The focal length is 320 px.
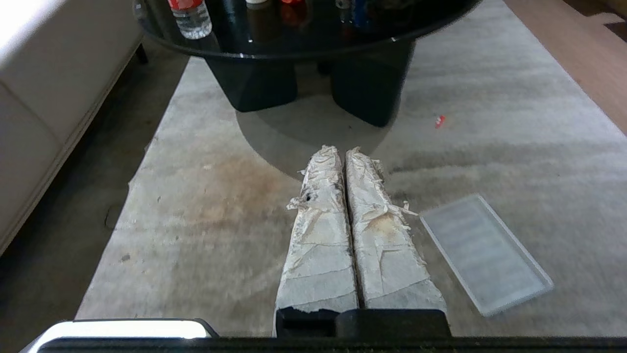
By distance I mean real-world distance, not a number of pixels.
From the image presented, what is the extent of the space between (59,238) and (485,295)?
44.88 inches

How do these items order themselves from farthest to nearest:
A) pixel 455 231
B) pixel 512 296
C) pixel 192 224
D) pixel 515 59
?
pixel 515 59, pixel 192 224, pixel 455 231, pixel 512 296

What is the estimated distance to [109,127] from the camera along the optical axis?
3.938ft

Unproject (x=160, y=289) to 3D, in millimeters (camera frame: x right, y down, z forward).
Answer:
(-383, 272, 788)

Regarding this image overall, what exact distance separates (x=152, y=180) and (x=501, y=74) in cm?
130.5

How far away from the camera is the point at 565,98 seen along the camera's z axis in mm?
1081

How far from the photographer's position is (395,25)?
630 millimetres

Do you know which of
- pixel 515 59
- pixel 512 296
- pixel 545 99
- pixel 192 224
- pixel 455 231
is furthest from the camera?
pixel 515 59

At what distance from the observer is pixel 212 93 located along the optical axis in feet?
4.208

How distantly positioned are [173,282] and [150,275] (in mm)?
71

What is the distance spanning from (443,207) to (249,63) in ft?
1.996

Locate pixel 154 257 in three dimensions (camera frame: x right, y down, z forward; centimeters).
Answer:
(-42.7, 20.5, 84.6)

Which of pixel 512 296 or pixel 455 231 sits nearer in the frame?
pixel 512 296

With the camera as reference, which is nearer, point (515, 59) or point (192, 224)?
point (192, 224)

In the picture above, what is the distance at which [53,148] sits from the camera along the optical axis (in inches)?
34.13

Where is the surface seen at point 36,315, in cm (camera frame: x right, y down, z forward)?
(-68.3, 33.1, 77.8)

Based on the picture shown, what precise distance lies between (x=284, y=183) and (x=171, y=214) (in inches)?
13.43

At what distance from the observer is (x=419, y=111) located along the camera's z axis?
110.1 centimetres

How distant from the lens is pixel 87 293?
0.801 m

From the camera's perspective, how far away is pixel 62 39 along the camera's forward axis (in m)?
0.903

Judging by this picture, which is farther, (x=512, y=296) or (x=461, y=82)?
(x=461, y=82)

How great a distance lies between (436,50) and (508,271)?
968 millimetres

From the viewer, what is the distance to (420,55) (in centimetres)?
130.8
